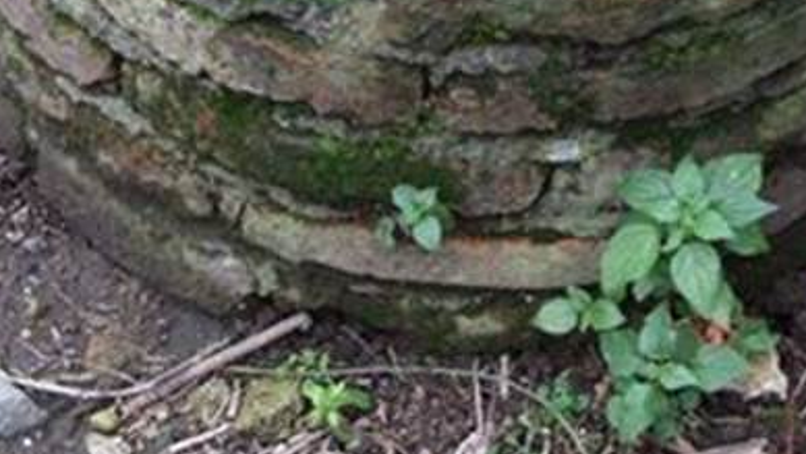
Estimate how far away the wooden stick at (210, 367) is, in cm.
273.4
